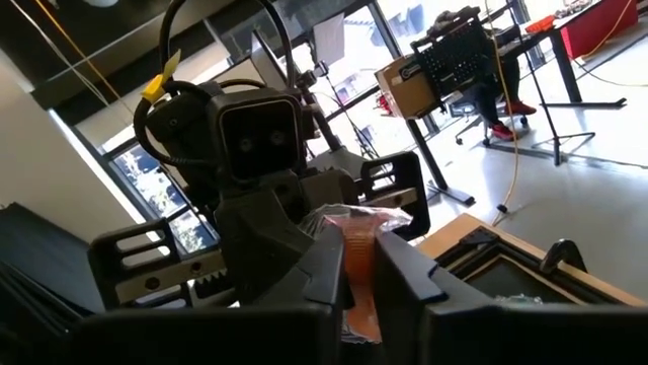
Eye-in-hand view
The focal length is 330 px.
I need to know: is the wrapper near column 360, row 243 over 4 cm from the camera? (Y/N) Y
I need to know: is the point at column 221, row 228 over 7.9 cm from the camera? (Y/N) Y
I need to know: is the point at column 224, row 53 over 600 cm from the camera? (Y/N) N
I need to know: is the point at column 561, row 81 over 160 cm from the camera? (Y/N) Y
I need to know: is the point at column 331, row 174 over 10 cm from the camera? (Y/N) Y
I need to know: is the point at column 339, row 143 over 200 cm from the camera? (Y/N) N
